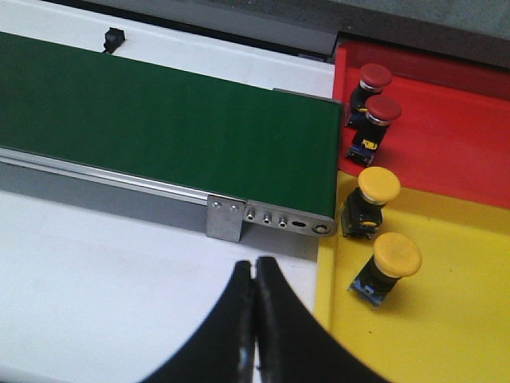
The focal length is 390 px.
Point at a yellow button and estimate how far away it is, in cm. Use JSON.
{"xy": [397, 257], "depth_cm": 30.3}
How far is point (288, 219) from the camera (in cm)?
33.3
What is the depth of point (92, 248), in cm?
36.4
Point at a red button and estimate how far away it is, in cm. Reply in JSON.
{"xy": [376, 76], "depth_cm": 44.1}
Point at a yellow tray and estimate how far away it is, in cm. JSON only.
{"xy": [440, 329], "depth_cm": 34.9}
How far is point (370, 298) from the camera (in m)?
0.34
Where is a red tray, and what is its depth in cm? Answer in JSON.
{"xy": [447, 147], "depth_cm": 49.1}
